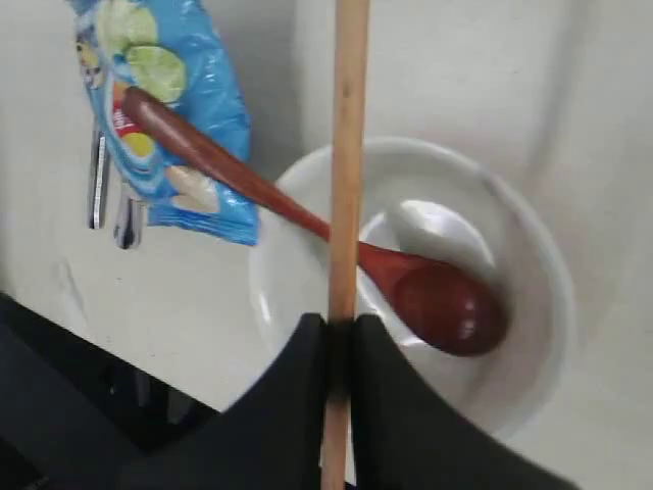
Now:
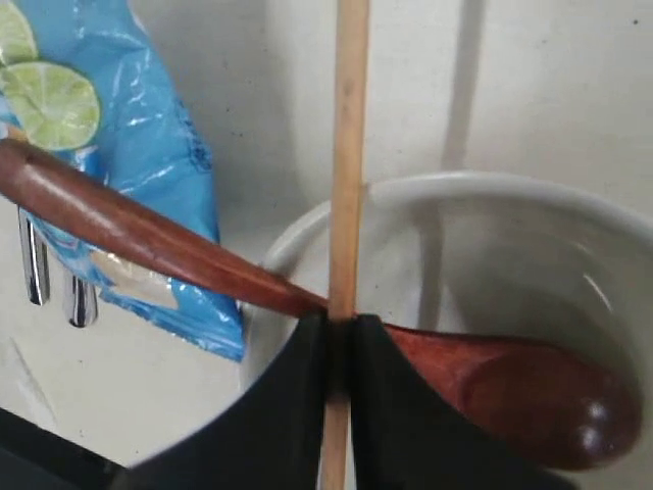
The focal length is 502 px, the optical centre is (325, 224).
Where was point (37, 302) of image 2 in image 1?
[92, 227]
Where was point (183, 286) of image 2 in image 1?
[226, 194]
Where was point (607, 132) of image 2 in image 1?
[500, 134]
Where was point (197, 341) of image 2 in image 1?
[225, 237]
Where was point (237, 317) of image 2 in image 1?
[254, 221]
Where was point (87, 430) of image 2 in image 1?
[115, 335]
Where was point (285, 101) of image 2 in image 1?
[301, 94]
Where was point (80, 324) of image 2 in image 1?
[125, 246]
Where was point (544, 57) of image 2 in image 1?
[467, 83]
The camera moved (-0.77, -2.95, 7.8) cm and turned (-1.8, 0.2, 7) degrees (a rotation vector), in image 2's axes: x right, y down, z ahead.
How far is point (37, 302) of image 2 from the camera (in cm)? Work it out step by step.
In image 1: (92, 227)
Lens distortion: small
Corrected for the turn = (92, 227) rotated by (1.8, -0.2, -7) degrees = (91, 240)
Disparity in y = 240 − 302 = -62 px
Pixels from centre = 240 − 224 = 16 px
Depth = (focal length × move down − pixels from centre × move ahead) / disparity = (502 × (-2.95) − 16 × 7.8) / (-62) = (-1480.9 − 124.8) / (-62) = -1605.7 / (-62) = 25.9 cm
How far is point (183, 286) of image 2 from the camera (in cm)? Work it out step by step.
In image 1: (226, 194)
Lens distortion: small
Corrected for the turn = (226, 194) rotated by (1.8, -0.2, -7) degrees = (220, 191)
Disparity in y = 191 − 286 = -95 px
Pixels from centre = 191 − 224 = -33 px
Depth = (focal length × move down − pixels from centre × move ahead) / disparity = (502 × (-2.95) − (-33) × 7.8) / (-95) = (-1480.9 − (-257.4)) / (-95) = -1223.5 / (-95) = 12.9 cm
